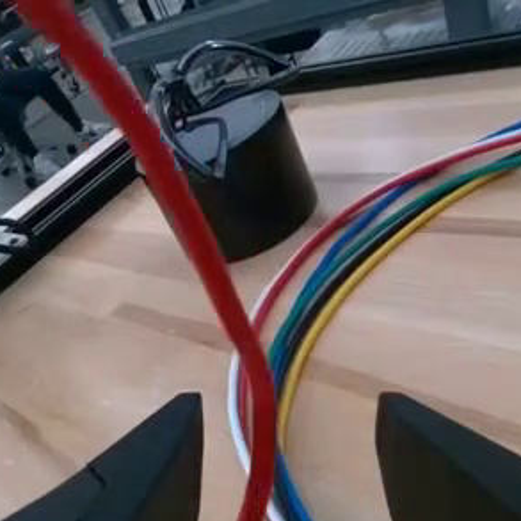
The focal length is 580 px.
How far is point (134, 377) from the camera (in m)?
0.34
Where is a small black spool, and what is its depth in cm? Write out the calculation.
Location: (228, 130)
Edge pixels: (200, 44), (293, 231)
Size in the image = √((293 − 200)² + (231 − 44)²) = 209 px
Real size ≈ 13.9 cm
Depth = focal length × real size / size in the image = 580 × 13.9 / 209 = 38.6 cm
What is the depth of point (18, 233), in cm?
54.4
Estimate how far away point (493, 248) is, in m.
0.29
